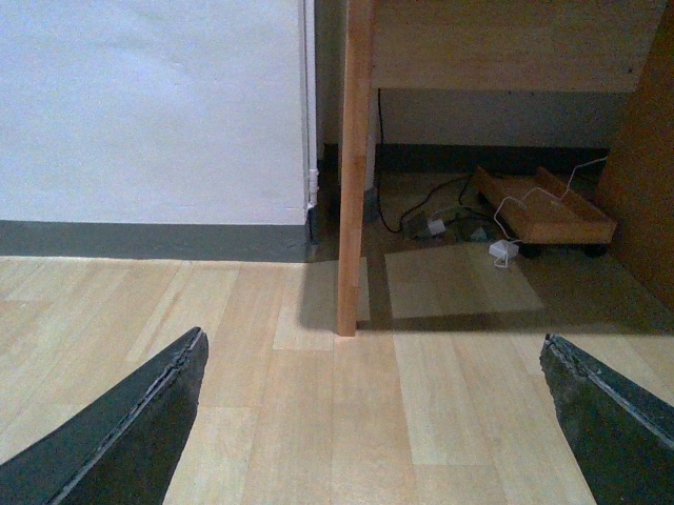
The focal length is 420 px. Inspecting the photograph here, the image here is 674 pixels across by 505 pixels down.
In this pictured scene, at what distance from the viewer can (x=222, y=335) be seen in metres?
0.865

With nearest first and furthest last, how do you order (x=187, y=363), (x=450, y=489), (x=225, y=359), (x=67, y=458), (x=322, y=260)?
(x=67, y=458)
(x=187, y=363)
(x=450, y=489)
(x=225, y=359)
(x=322, y=260)

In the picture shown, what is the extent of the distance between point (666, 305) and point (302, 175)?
0.900 metres

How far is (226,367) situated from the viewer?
79.4 centimetres

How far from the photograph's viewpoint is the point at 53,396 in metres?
0.728

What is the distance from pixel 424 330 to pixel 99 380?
0.637 m

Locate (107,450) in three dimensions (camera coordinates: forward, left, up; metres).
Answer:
(0.065, 0.035, -0.030)

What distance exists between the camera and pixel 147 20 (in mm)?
796

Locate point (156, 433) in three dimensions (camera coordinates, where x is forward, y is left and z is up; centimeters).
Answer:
(7.7, 3.3, -3.3)

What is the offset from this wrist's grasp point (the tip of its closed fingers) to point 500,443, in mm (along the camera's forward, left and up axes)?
(553, -249, -269)

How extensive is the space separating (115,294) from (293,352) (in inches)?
18.06

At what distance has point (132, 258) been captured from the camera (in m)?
1.016

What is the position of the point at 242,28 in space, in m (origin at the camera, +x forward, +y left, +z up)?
(0.808, 0.181, 0.444)

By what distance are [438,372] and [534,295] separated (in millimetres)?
378

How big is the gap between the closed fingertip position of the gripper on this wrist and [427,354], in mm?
769

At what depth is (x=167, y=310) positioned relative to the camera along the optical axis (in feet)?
3.023

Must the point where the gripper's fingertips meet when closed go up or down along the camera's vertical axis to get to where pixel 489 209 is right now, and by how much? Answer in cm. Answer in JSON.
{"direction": "up", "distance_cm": 18.3}

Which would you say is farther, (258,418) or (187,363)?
(258,418)

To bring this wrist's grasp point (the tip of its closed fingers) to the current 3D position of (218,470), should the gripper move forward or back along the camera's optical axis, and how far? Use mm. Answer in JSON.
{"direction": "forward", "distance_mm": 519}

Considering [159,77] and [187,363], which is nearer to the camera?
[187,363]

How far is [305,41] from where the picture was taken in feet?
2.742

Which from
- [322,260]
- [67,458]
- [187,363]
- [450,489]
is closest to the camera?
[67,458]

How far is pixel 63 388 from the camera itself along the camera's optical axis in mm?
742

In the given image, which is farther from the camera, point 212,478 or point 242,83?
point 242,83

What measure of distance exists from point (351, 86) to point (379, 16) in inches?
8.49

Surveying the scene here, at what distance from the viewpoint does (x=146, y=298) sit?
95.7 centimetres

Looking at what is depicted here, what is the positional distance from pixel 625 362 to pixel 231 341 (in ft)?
2.560
